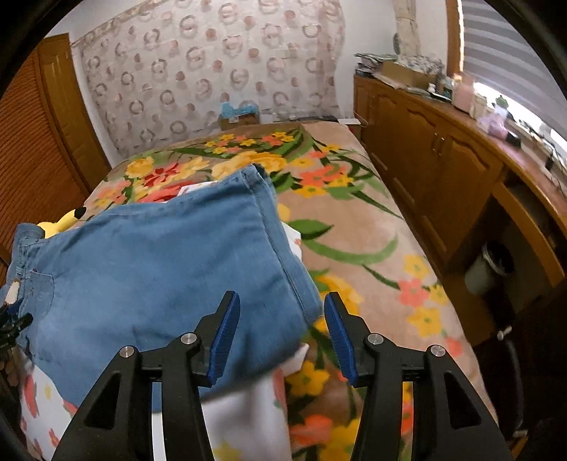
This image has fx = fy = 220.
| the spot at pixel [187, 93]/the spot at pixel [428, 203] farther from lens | The spot at pixel [187, 93] |
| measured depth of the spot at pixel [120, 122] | 1.4 m |
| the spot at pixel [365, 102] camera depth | 1.4 m |
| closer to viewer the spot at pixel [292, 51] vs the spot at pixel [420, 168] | The spot at pixel [420, 168] |
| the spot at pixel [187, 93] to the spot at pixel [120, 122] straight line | 0.7 m |
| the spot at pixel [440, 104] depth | 0.8 m |
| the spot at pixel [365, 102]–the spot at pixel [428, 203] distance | 0.9 m |
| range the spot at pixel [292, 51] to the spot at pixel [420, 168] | 1.3 m |
